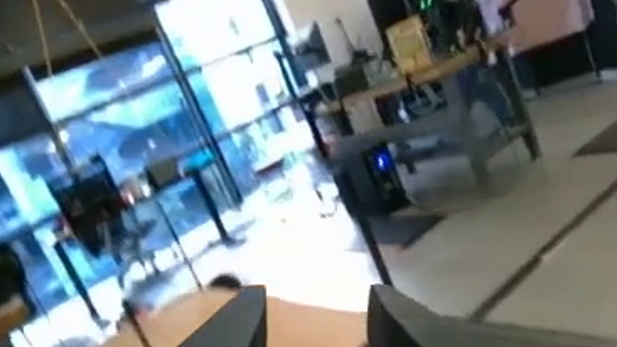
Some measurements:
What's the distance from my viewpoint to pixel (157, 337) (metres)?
0.60

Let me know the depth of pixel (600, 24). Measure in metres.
4.67

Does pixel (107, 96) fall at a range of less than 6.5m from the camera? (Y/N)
Y

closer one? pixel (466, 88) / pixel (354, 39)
pixel (466, 88)

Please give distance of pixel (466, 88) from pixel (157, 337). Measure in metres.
3.54

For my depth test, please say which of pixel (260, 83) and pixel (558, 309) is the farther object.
pixel (260, 83)

